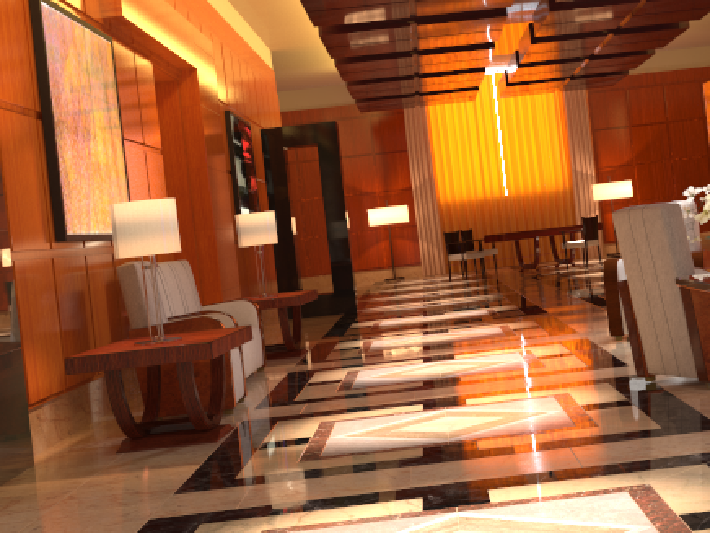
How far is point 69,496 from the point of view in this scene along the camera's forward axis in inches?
249

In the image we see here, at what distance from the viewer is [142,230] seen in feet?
24.5

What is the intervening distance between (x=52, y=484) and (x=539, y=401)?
2.48m

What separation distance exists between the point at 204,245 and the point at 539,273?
38.9ft

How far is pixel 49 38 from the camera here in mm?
8745

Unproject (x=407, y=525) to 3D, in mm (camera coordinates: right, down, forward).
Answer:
(177, 853, 4780)

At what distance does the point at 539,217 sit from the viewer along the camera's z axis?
30092mm

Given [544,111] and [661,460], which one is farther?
[544,111]

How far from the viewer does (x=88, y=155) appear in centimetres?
943

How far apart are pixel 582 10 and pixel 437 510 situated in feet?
40.4

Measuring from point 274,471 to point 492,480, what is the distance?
1227 millimetres

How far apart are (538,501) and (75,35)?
5.62 meters

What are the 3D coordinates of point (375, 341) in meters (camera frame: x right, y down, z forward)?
(0.19, 0.68, 13.26)

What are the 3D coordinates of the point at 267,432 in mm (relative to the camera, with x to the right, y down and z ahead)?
(-448, 867, 7645)

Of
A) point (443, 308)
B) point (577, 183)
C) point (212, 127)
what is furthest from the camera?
point (577, 183)

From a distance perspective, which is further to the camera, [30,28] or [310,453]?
[30,28]

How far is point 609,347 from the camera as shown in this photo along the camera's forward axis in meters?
9.97

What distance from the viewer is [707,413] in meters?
6.40

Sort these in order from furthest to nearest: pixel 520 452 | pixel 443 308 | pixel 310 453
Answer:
pixel 443 308, pixel 310 453, pixel 520 452

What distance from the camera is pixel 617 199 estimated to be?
30.1m

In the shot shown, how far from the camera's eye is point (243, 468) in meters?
6.51

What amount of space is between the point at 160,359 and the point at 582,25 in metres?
11.7
